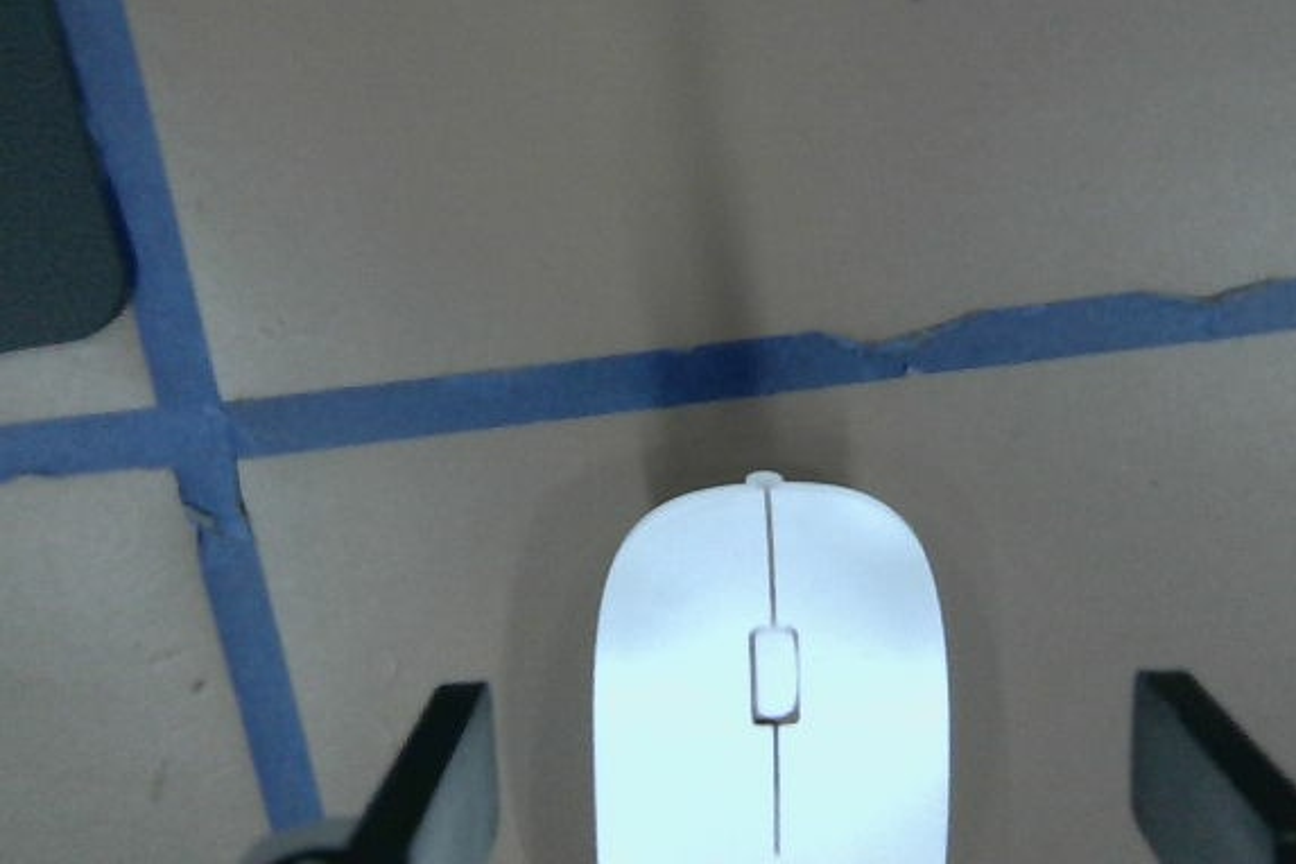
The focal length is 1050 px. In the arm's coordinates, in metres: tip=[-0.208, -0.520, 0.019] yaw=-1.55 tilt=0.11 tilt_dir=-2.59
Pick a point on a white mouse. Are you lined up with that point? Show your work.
White mouse: pixel (772, 681)
Spot straight below the gripper: (802, 685)
Offset right in the picture ≈ -0.005 m
Offset up in the picture ≈ 0.001 m
Picture right, in the arm's axes = (cos(yaw), sin(yaw)) = (cos(-1.55), sin(-1.55)) = (0.021, -1.000)
Picture up, in the arm's axes = (-sin(yaw), cos(yaw)) = (1.000, 0.021)
Move = offset right × picture right + offset up × picture up = -0.005 × (0.021, -1.000) + 0.001 × (1.000, 0.021) = (0.001, 0.005) m
New position = tip + move = (-0.208, -0.520) + (0.001, 0.005) = (-0.207, -0.515) m
Length of the move = √(0.001² + 0.005²) = 0.005 m
Lined up (within 0.02 m)? 0.005 < 0.02, so yes
